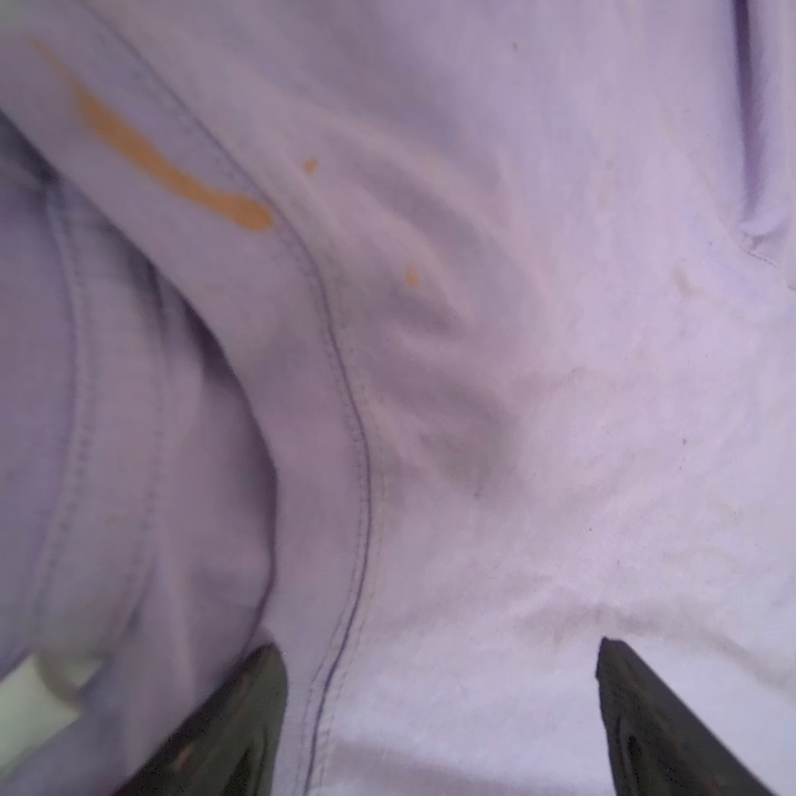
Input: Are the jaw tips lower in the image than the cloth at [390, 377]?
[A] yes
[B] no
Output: A
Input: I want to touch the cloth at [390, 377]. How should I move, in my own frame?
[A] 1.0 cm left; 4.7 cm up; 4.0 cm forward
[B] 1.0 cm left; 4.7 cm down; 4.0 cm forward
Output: A
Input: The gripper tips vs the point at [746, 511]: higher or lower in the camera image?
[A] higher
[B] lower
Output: B
